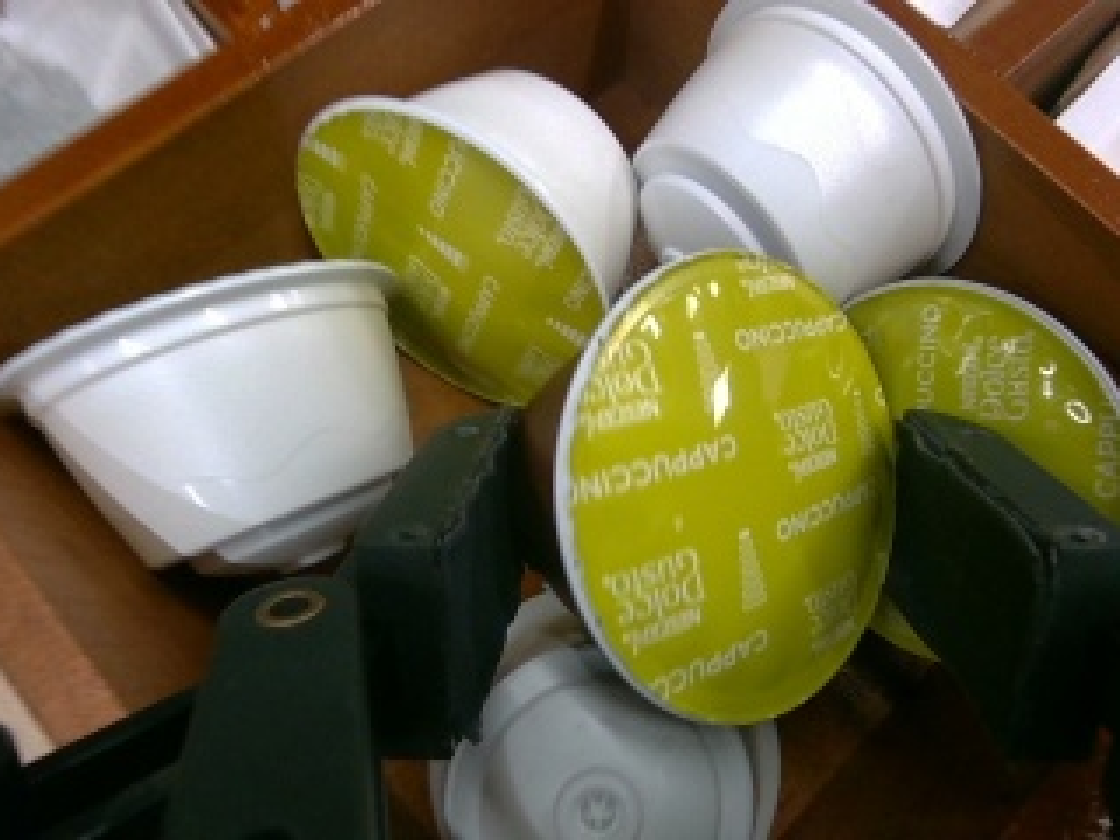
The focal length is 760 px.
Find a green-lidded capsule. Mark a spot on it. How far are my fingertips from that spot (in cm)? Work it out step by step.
Where the fingertips would meet: at (706, 463), depth ≈ 11.2 cm
Green-lidded capsule: at (729, 477), depth ≈ 7.6 cm
Forward = object depth - fingertip depth = 7.6 - 11.2 = -3.6 cm
Right of the fingertips ≈ 0.0 cm
Down from the fingertips ≈ -0.1 cm
Straight-line distance = √(forward² + right² + down²) = √((-3.6)² + 0.0² + (-0.1)²) = 3.6 cm
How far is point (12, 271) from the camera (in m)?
0.09
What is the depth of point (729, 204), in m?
0.10
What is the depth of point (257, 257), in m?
0.12
